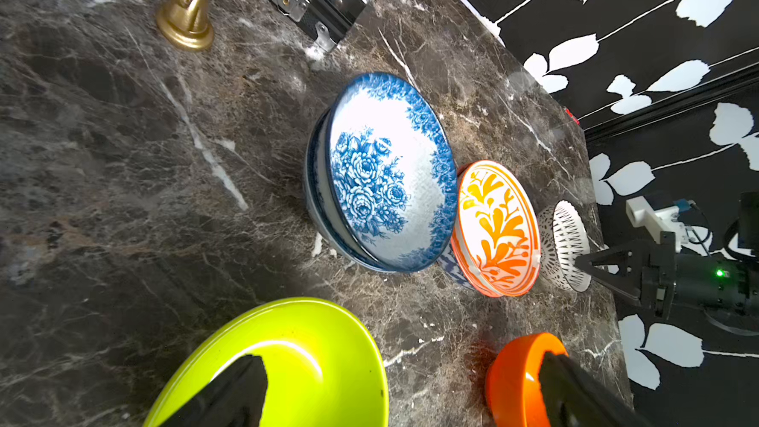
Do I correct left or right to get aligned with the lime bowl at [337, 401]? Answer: Left
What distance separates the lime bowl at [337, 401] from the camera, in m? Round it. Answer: 0.18 m
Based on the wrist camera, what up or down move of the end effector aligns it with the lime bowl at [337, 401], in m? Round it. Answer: Down 0.09 m
